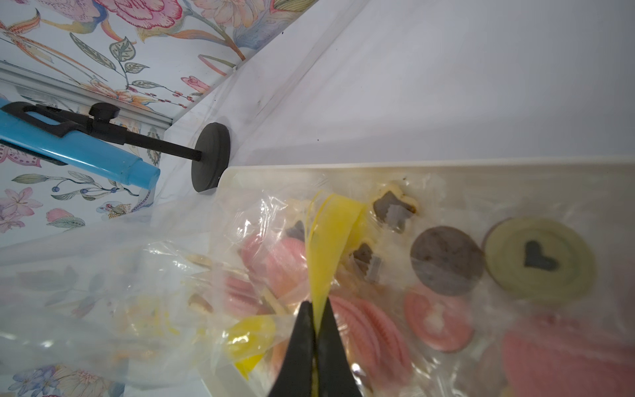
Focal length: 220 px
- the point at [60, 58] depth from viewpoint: 431 millimeters.
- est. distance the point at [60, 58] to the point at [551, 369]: 737 millimeters.
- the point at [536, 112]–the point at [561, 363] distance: 96 millimeters.
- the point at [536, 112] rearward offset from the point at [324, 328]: 28 millimeters.
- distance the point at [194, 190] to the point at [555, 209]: 443 millimeters.
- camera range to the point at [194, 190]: 405 millimeters.
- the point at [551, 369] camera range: 80 millimeters.
